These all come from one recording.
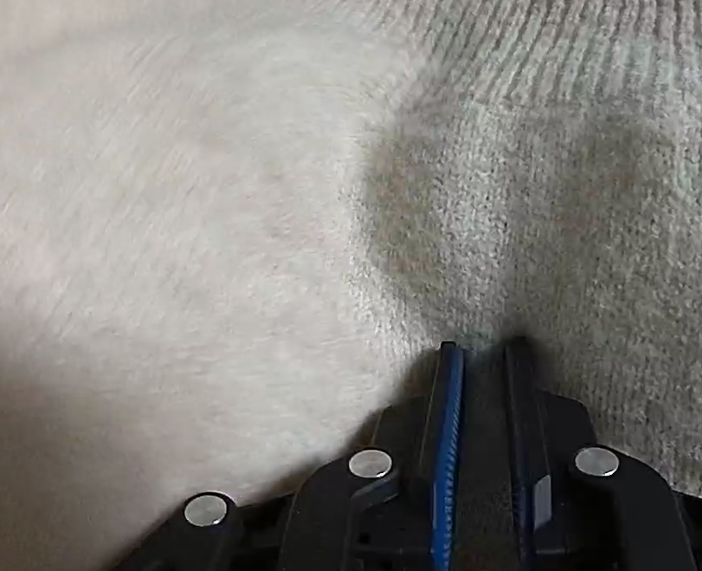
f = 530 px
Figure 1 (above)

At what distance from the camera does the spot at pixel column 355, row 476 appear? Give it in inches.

3.0

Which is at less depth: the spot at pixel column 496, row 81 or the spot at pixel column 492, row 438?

spot at pixel column 492, row 438

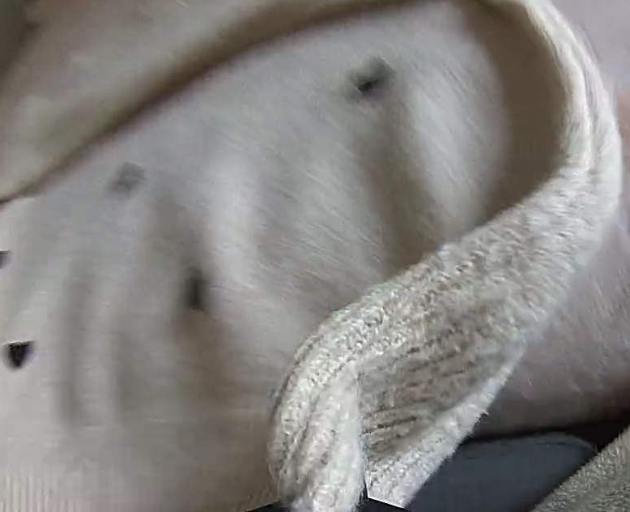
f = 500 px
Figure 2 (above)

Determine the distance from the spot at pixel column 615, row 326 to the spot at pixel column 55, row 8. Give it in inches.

49.6

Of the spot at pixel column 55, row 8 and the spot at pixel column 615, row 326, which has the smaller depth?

spot at pixel column 615, row 326

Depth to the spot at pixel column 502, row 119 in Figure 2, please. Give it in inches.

7.5

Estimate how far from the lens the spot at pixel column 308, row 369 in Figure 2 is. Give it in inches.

4.1

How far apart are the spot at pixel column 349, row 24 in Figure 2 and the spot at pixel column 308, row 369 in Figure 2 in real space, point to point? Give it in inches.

9.7

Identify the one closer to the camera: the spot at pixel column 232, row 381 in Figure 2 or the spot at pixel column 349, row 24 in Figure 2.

spot at pixel column 232, row 381 in Figure 2

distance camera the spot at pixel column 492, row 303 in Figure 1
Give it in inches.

4.4

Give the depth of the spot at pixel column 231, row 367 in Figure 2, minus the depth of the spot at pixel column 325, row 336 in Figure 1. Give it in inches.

3.4

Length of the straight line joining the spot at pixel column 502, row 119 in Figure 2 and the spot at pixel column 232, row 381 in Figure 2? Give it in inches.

6.0

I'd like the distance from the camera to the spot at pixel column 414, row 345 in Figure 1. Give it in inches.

4.5

